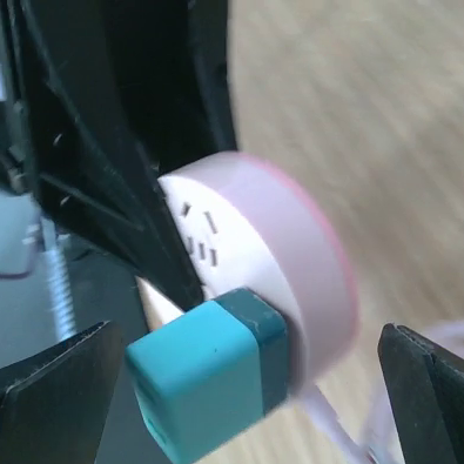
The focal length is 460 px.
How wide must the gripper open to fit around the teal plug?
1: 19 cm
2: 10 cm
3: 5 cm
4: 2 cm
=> 3
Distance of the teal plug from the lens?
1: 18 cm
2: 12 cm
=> 2
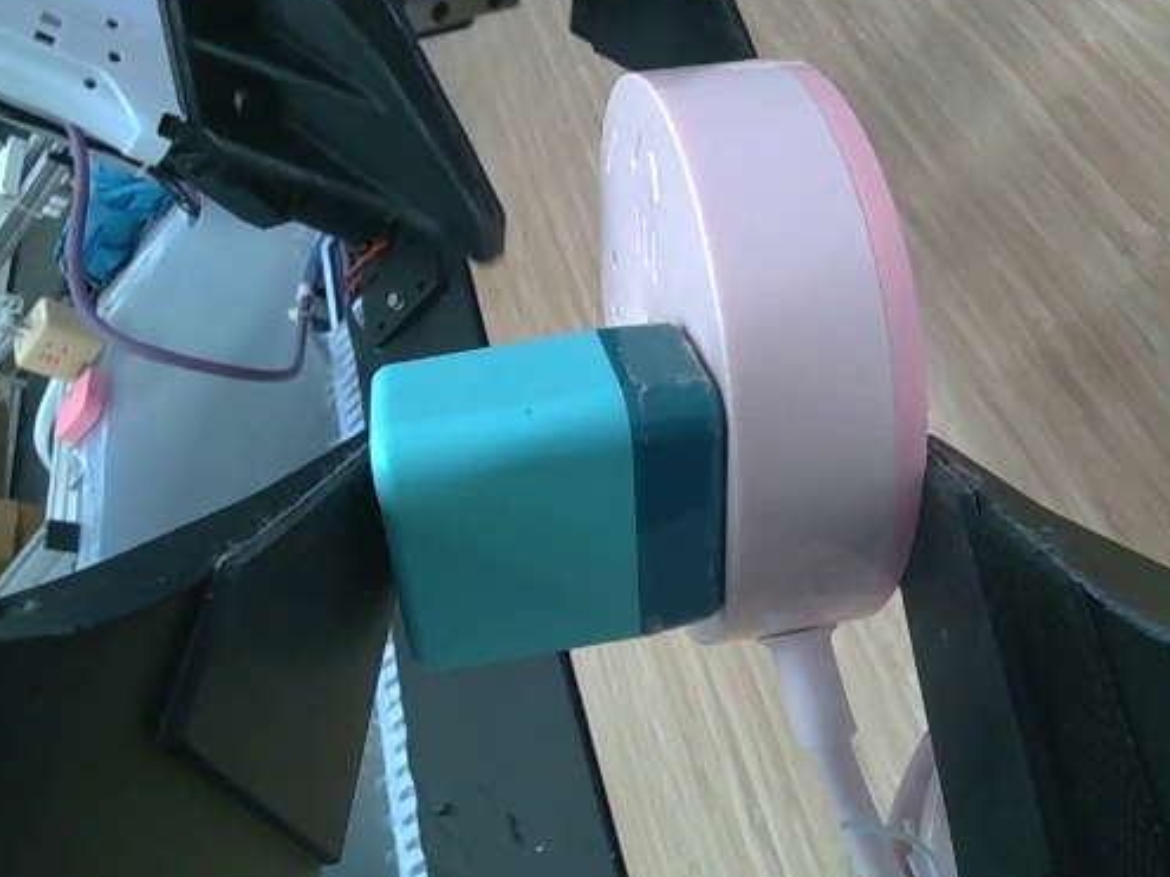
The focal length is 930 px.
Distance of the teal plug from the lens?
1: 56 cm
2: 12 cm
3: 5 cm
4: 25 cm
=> 2
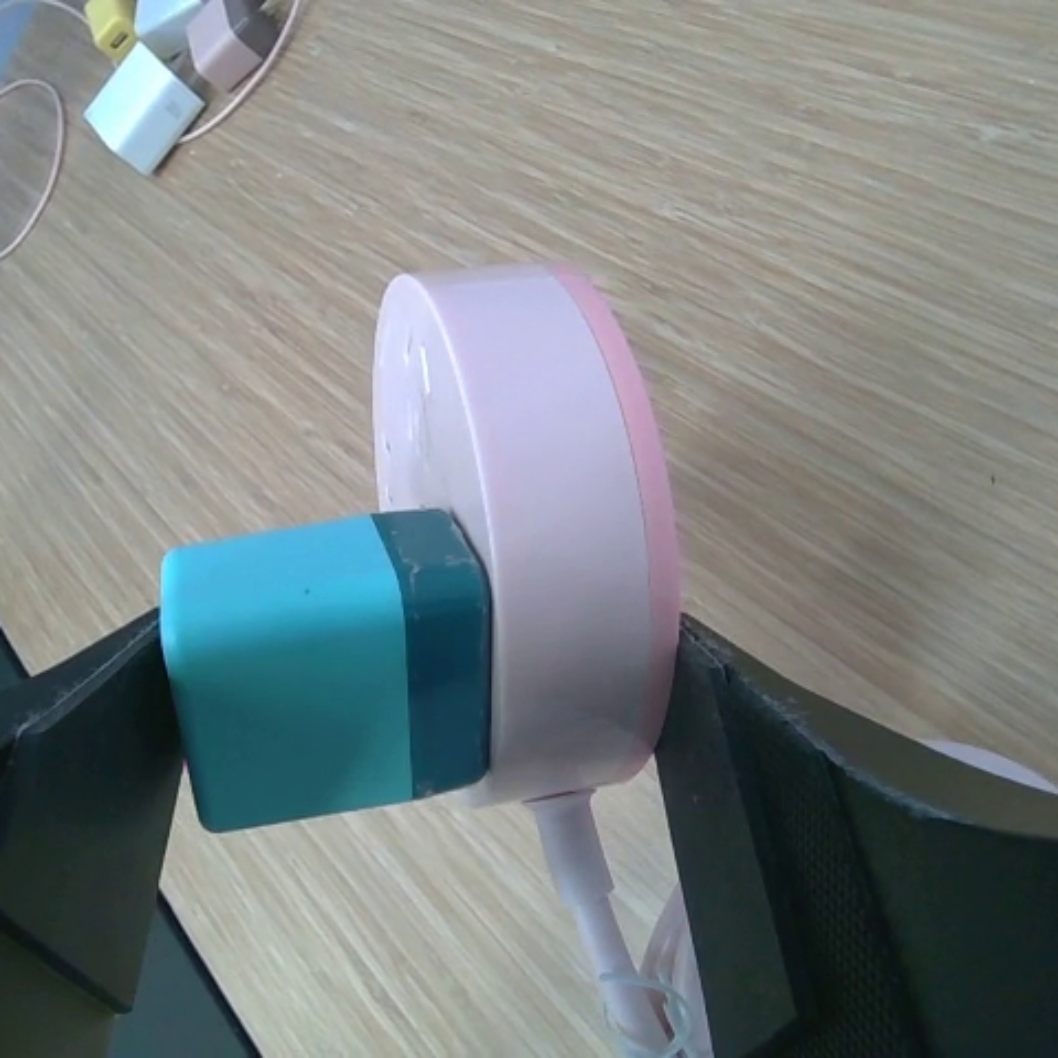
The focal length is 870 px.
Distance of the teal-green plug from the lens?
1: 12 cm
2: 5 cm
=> 1
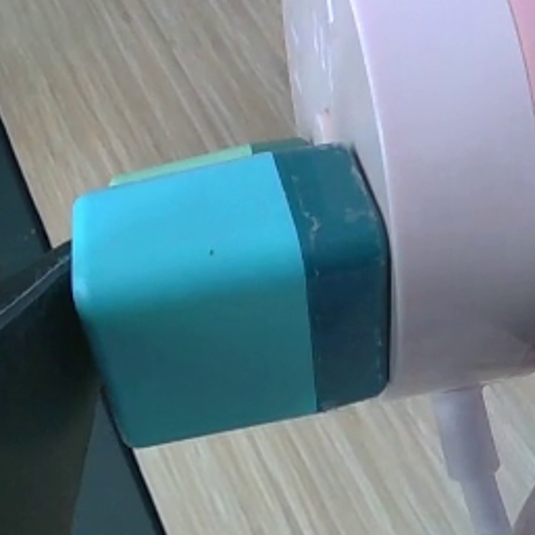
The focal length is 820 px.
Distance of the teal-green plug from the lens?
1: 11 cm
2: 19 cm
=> 1
